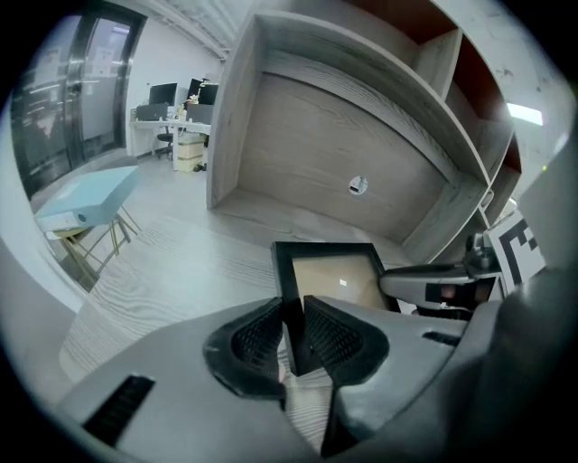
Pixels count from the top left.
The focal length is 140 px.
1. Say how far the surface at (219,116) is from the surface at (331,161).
The real-world distance between the surface at (219,116) and the surface at (331,161) is approximately 25.1 cm.
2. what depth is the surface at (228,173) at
From the viewpoint of this photo, the surface at (228,173) is 26.1 cm away.
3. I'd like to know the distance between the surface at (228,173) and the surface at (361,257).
The distance separating the surface at (228,173) and the surface at (361,257) is roughly 29.2 cm.
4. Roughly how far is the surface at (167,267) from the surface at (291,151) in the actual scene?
The direct distance between the surface at (167,267) and the surface at (291,151) works out to 32.1 cm.
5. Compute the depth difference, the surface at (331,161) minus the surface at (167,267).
Behind the surface at (167,267), at a greater camera distance, sits the surface at (331,161), by 16.3 cm.
